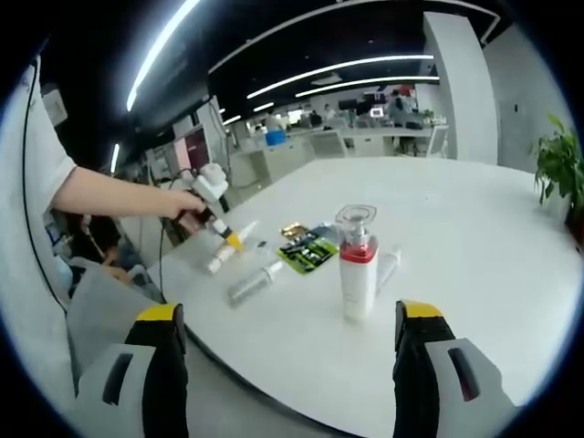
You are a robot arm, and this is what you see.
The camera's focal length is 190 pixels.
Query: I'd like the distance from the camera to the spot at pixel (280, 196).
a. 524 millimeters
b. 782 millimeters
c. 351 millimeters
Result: b.
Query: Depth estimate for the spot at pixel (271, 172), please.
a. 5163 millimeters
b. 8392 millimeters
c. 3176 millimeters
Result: c.
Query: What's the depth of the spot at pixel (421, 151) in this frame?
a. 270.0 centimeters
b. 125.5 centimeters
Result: a.
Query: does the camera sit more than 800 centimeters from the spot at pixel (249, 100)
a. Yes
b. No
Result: b.
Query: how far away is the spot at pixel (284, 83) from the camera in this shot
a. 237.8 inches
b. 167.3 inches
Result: b.
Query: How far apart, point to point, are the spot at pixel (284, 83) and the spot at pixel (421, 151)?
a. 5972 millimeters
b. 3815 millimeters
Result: b.
